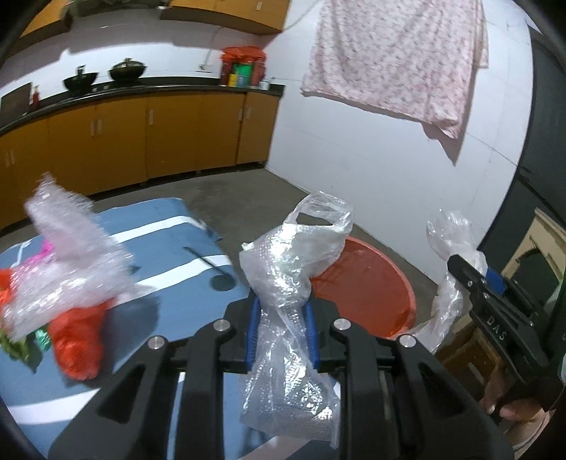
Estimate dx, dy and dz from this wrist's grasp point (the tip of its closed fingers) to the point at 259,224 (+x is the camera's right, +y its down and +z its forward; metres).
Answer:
(-0.137, -0.076, 1.187)

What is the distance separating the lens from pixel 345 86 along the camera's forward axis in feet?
4.000

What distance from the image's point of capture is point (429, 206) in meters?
1.079

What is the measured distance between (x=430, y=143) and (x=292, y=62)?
134.4 cm

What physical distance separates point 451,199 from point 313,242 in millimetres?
1292

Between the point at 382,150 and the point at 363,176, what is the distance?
232 mm

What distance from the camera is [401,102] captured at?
988 millimetres

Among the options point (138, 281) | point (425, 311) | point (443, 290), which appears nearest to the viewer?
point (443, 290)

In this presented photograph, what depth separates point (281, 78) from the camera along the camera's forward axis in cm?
162.1

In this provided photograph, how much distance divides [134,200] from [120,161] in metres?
0.304

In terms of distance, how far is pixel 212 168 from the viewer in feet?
6.030

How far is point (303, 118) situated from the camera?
1.592 m

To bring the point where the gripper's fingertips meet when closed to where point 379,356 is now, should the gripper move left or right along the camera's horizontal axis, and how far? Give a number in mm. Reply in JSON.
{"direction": "right", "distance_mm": 35}

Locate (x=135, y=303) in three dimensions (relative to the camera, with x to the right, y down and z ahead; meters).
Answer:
(-0.196, 0.095, 0.230)

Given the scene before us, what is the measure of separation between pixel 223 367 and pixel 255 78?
222.5 cm

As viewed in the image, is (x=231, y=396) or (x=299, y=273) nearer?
(x=299, y=273)

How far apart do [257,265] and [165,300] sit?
0.703 ft

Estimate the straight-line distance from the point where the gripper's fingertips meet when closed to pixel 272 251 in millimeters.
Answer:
32

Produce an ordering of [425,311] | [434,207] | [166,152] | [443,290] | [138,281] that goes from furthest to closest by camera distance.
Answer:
[166,152] → [434,207] → [425,311] → [138,281] → [443,290]

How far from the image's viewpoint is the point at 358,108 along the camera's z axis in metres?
1.229

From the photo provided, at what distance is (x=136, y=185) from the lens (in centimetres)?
139.4

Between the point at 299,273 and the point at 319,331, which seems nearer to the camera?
the point at 319,331

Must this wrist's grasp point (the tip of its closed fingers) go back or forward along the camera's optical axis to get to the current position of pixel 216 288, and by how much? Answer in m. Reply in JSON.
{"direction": "forward", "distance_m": 0.153}

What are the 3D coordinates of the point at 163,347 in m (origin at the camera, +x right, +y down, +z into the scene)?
(-0.042, 0.041, 0.061)

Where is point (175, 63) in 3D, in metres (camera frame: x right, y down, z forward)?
(-0.955, -1.507, 1.321)

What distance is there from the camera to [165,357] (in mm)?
58

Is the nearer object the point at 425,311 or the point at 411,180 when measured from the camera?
the point at 425,311
